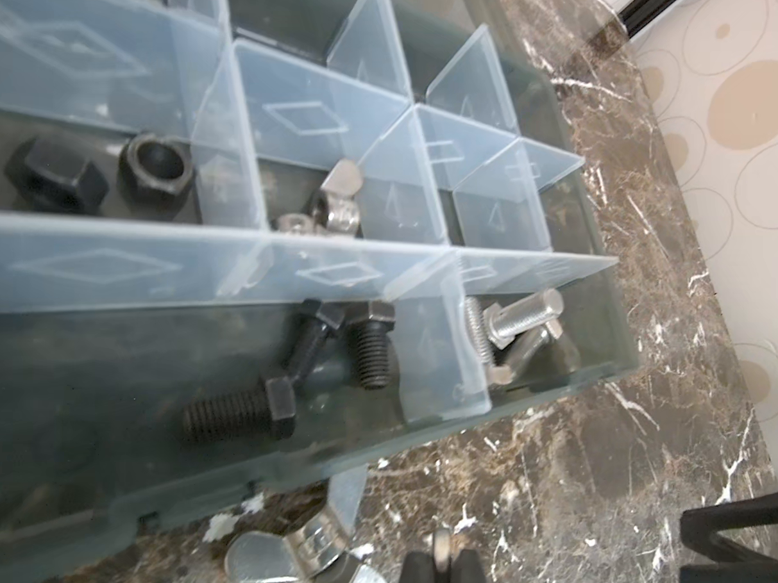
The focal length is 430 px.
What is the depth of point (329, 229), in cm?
19.1
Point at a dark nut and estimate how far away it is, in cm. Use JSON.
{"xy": [155, 159], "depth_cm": 15.7}
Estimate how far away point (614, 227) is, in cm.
41.9
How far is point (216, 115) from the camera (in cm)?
14.2
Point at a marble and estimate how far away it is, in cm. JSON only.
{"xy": [566, 487], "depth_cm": 26.9}
